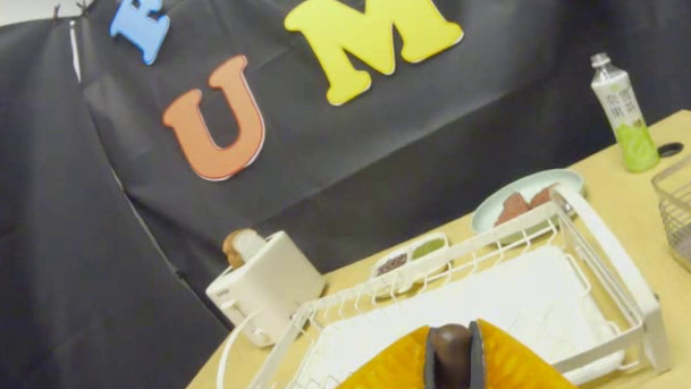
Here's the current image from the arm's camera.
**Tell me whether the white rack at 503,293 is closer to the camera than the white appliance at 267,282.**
Yes.

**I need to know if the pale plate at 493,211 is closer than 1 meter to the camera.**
Yes.

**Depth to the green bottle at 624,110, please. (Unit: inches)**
Approx. 16 inches.

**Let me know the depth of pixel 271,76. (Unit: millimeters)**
Approx. 846 millimeters.

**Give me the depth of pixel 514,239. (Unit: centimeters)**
Approx. 47 centimeters.

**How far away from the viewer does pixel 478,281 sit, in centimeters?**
Approx. 43 centimeters.

